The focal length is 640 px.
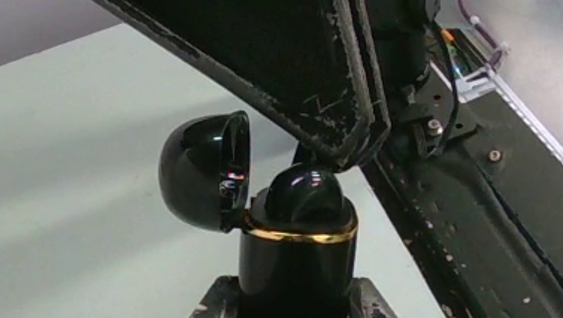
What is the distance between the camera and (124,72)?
2.270 ft

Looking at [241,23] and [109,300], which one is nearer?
[241,23]

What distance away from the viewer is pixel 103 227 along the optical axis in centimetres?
54.6

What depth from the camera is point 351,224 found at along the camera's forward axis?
0.394ft

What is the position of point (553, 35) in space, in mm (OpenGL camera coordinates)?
(254, 115, -598)

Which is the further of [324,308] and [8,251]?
[8,251]

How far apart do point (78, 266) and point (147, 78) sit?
23.1cm

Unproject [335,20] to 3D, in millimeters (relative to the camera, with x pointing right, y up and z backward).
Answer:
(11, 29, -137)

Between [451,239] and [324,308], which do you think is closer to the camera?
[324,308]

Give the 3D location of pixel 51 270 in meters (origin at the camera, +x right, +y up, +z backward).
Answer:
(-0.187, -0.092, -0.524)

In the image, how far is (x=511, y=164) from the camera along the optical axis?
0.501 meters

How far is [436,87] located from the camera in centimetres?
56.3

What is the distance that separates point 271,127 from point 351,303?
47.1cm

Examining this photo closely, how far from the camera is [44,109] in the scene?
67.5 cm

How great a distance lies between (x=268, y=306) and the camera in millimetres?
118

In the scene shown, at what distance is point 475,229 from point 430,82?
155 mm

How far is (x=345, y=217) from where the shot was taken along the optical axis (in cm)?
12.0

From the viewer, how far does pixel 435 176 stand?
1.674 ft

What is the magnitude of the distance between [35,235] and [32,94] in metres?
0.199

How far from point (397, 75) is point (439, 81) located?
1.68 inches

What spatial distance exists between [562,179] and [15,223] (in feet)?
1.502

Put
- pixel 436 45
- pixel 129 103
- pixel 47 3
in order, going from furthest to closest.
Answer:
pixel 47 3 > pixel 129 103 > pixel 436 45

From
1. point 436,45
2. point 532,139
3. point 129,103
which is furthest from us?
point 129,103
